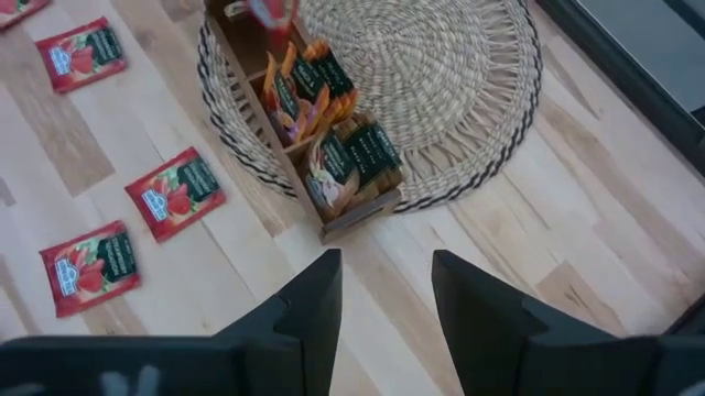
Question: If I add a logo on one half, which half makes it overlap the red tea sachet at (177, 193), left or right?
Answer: left

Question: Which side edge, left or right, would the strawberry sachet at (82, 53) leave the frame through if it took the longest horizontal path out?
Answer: right

